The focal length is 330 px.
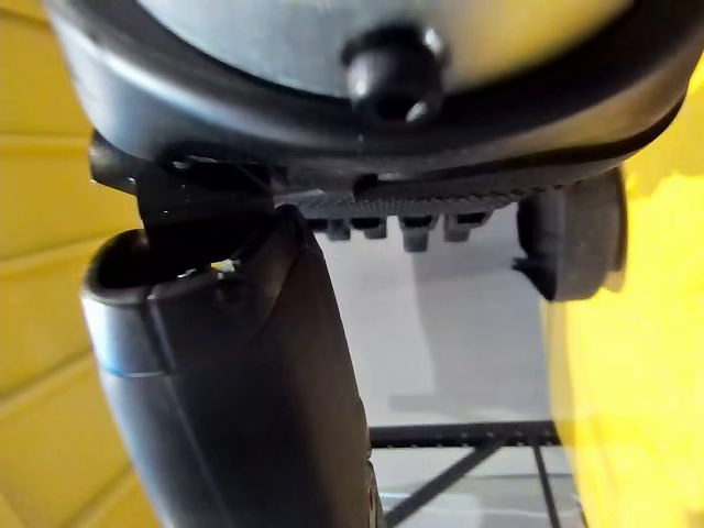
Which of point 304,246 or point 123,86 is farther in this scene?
point 304,246

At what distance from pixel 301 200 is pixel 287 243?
0.74 inches

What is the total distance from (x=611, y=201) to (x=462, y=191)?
8.14 inches

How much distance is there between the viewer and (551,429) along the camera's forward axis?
0.67 m

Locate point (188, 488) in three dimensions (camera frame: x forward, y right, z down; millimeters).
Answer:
(61, -31, 41)

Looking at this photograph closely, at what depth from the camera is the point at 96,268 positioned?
6.1cm

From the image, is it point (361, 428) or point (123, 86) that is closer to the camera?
point (123, 86)

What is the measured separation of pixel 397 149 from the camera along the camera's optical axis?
0.06 m

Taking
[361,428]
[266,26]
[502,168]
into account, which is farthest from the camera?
[361,428]

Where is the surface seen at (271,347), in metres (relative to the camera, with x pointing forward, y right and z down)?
(0.061, -0.016, 0.014)

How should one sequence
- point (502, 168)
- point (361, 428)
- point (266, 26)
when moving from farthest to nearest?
point (361, 428) > point (502, 168) > point (266, 26)

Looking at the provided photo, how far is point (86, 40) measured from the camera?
49 millimetres

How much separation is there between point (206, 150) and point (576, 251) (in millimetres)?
258

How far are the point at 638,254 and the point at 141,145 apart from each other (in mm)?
260

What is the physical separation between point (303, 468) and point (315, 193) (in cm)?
5.8

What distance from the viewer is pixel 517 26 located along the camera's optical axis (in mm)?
43

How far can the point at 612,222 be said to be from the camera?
0.735ft

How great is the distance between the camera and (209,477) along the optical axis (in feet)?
0.20

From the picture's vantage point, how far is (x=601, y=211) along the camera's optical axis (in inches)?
8.84

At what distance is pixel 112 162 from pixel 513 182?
0.270 feet

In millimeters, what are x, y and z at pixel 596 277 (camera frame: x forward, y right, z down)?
(247, 176, 7)

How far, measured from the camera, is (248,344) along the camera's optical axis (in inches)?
2.32
